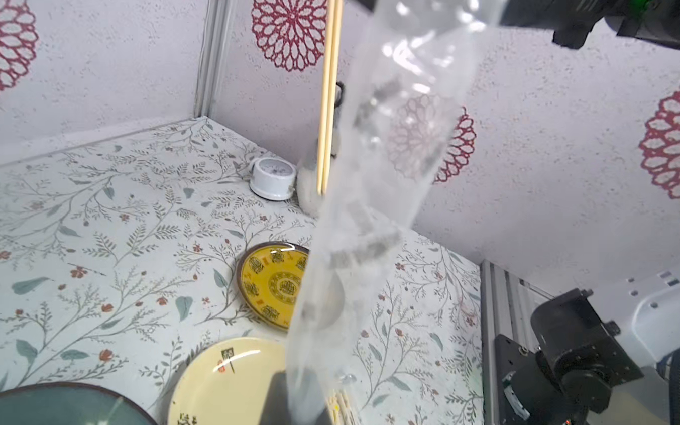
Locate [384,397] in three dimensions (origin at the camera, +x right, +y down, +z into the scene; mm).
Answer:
(47, 194, 397)

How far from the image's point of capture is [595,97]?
1.930 feet

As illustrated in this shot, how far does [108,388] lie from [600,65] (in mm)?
767

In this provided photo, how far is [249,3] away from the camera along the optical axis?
0.722 m

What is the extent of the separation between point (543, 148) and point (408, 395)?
0.471 meters

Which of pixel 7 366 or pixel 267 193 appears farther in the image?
pixel 267 193

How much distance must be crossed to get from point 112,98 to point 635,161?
0.914 m

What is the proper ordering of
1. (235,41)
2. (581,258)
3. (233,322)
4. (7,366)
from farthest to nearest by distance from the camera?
(235,41) > (581,258) > (233,322) > (7,366)

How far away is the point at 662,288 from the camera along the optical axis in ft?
1.216

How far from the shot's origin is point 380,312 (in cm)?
50.5

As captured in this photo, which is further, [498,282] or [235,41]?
[235,41]

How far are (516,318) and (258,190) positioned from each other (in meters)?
0.496

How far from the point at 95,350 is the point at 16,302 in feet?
0.317

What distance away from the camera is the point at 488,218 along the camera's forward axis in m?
0.711

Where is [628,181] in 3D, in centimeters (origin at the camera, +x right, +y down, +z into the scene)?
(47.2, -5.1, 61.7)

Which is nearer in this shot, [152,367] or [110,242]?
[152,367]

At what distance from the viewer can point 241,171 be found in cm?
66.5

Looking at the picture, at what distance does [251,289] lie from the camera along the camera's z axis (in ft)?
1.416

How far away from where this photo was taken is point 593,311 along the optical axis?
1.302ft

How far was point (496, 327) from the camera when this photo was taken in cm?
58.2

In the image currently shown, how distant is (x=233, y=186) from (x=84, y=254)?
0.901 ft

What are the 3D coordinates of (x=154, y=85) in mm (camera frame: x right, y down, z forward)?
(-393, -251, 663)

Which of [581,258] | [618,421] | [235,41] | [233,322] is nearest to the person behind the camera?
[233,322]
